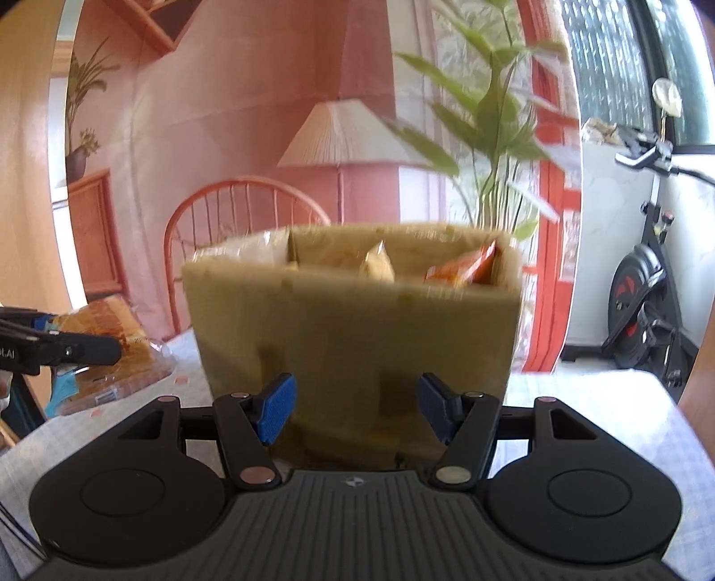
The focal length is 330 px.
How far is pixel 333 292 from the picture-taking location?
215 mm

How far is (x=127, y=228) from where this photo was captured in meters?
0.625

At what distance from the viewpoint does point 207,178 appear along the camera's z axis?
585 mm

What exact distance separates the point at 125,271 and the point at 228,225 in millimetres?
314

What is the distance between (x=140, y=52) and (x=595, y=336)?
2015 mm

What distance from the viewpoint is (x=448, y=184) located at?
56.3cm

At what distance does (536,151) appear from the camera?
0.519 metres

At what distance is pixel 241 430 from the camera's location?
0.072 meters

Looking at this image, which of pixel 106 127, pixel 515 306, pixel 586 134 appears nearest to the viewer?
pixel 515 306

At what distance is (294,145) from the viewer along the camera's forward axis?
0.556 metres

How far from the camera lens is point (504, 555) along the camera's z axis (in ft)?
0.112

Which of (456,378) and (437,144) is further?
(437,144)

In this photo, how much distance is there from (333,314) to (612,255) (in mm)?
1579

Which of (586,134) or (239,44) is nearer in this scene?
(239,44)

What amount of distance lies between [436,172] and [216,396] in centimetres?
50.1

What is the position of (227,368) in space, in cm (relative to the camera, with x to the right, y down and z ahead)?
(-12.3, 6.9, 30.2)

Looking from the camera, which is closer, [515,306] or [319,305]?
[515,306]

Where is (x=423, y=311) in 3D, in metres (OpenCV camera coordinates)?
(0.040, 0.008, 0.195)

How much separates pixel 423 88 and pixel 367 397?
533 mm

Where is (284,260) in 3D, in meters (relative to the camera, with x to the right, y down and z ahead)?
(-0.094, -0.049, 0.440)

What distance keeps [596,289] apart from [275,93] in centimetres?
154.2

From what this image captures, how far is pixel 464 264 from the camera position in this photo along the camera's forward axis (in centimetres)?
26.5

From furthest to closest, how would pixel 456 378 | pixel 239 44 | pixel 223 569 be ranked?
pixel 239 44 → pixel 456 378 → pixel 223 569
